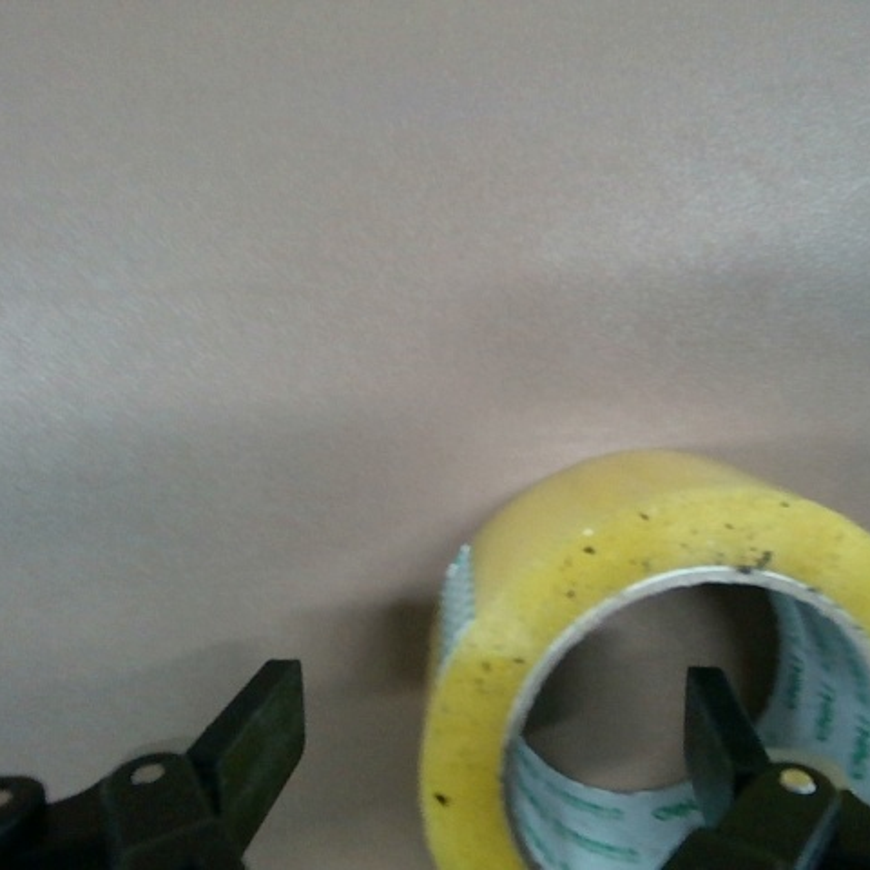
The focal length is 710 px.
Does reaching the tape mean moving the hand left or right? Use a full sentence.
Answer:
From the hand's current position, the tape is to the right.
